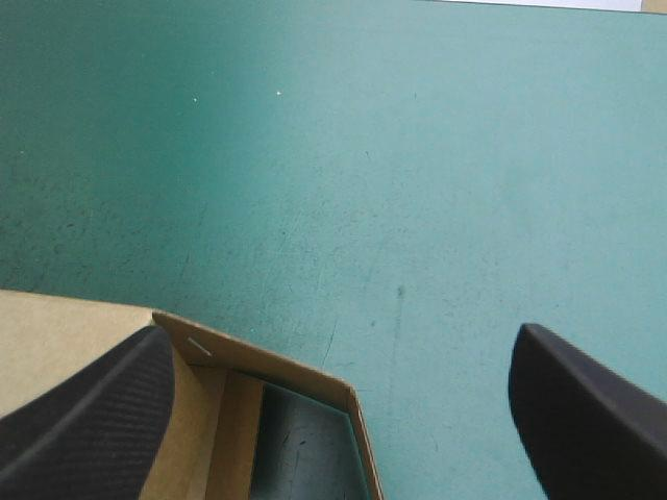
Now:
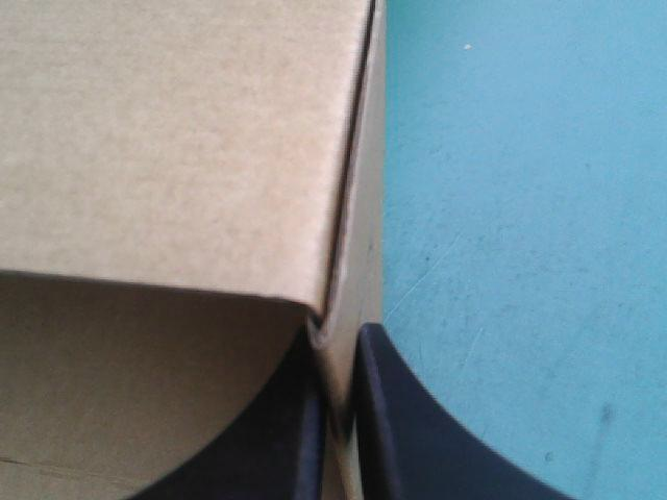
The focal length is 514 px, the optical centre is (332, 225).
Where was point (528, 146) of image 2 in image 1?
[331, 148]
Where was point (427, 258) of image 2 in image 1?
[284, 232]
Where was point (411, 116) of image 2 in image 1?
[254, 145]
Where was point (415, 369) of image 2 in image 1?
[290, 299]
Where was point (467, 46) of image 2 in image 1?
[278, 93]
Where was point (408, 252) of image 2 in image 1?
[271, 232]
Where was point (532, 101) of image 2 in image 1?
[327, 119]
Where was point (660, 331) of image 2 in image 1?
[422, 239]
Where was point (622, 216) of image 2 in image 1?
[392, 178]
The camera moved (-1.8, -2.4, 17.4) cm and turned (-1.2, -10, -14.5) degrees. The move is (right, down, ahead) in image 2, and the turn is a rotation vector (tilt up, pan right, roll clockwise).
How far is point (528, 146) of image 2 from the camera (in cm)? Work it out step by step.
Match in image 1: (331, 148)
Lens distortion: small
Without the rotation = (331, 148) rotated by (1.2, 10, 14.5) degrees = (442, 149)
Shift in x = 442 − 528 = -86 px
Pixels from centre = 442 − 332 = 110 px
Depth = (focal length × move right − pixels from centre × move ahead) ÷ shift = (514 × (-1.8) − 110 × 17.4) ÷ (-86) = (-925.2 − 1914) ÷ (-86) = -2839.2 ÷ (-86) = 33.0 cm
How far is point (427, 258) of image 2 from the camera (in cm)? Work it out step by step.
Match in image 1: (284, 232)
Lens distortion: small
Without the rotation = (284, 232) rotated by (1.2, 10, 14.5) degrees = (374, 220)
Shift in x = 374 − 427 = -53 px
Pixels from centre = 374 − 332 = 42 px
Depth = (focal length × move right − pixels from centre × move ahead) ÷ shift = (514 × (-1.8) − 42 × 17.4) ÷ (-53) = (-925.2 − 730.8) ÷ (-53) = -1656 ÷ (-53) = 31.2 cm
